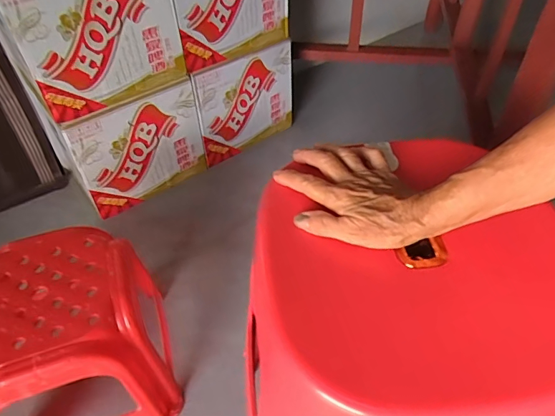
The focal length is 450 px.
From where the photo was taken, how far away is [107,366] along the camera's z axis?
658 mm

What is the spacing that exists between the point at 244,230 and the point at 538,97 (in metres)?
0.858

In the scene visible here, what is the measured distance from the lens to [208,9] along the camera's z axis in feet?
3.090

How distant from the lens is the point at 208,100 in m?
1.091

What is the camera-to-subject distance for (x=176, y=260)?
1.267 metres

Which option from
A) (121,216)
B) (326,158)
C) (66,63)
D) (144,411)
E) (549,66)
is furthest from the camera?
(121,216)

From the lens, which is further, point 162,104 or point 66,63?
point 162,104

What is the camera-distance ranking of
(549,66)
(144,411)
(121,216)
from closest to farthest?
(549,66)
(144,411)
(121,216)

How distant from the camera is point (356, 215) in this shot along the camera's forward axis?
0.383 metres

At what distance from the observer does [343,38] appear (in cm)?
146.7

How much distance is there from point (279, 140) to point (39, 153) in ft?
2.056

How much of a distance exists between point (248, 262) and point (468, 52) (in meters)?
0.848

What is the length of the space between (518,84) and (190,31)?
0.649 m

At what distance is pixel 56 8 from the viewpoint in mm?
764

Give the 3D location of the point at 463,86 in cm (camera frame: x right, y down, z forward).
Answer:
(54.0, -35.3, 126.4)

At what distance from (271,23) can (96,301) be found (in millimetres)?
736

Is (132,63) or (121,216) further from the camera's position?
(121,216)

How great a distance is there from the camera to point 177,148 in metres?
1.114

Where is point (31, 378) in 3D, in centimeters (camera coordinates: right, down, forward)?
(-32.1, 22.1, 62.2)

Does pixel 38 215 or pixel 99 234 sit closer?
pixel 99 234

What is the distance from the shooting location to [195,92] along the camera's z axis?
1.054 m

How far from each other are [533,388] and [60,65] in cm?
86.8

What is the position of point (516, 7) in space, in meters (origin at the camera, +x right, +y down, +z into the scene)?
(0.495, -0.414, 0.886)
